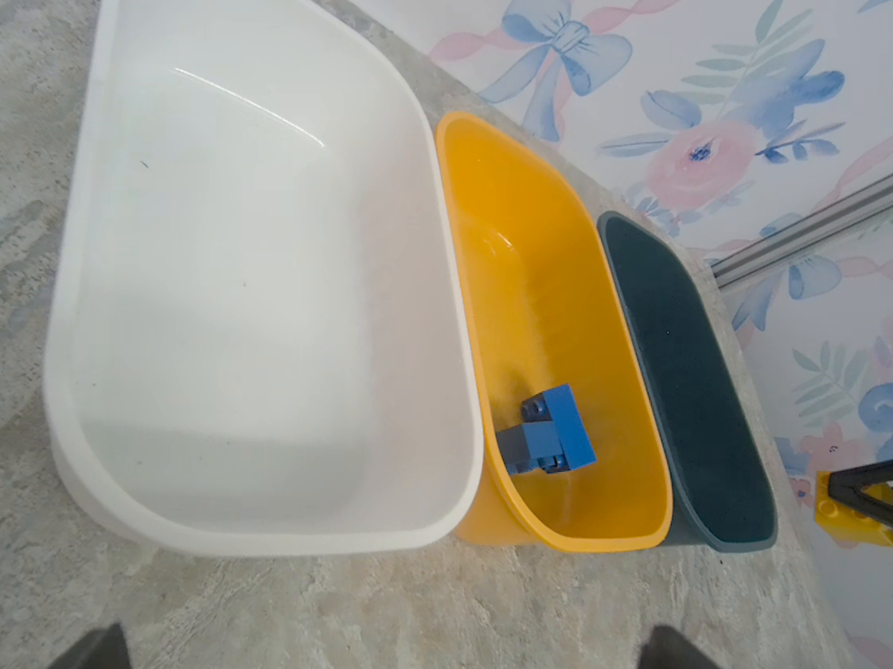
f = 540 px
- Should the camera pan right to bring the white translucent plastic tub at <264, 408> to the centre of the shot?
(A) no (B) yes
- A
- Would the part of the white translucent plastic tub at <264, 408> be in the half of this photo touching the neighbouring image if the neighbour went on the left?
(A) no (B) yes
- B
